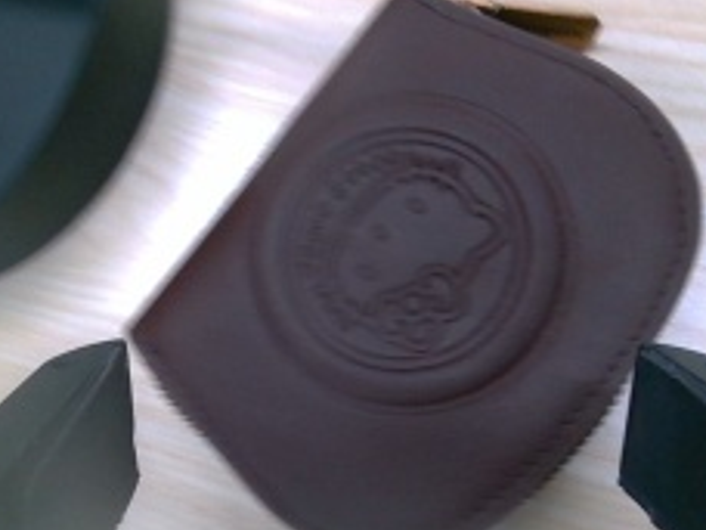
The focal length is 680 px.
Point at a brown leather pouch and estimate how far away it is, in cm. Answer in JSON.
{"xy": [394, 330], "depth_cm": 12.9}
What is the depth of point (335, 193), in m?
0.134
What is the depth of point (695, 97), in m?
0.146
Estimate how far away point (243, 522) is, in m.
0.161
